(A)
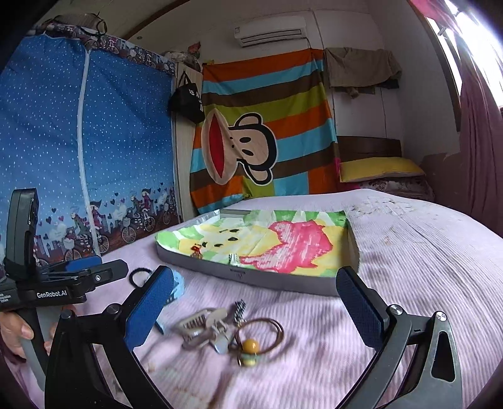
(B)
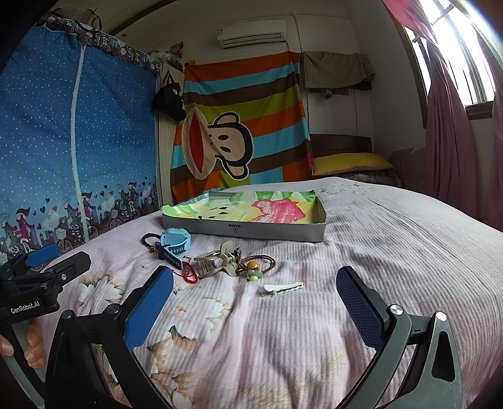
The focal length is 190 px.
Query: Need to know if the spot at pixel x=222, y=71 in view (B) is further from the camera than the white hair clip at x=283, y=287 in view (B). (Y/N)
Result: Y
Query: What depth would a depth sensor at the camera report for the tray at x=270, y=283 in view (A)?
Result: 24.8 cm
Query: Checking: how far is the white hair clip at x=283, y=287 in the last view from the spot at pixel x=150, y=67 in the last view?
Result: 171.1 cm
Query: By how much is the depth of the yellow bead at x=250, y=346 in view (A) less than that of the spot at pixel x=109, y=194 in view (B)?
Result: 69.1 cm
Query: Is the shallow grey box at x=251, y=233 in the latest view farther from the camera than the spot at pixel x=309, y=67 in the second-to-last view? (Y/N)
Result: N
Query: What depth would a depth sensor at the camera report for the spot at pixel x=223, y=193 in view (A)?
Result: 146.8 cm
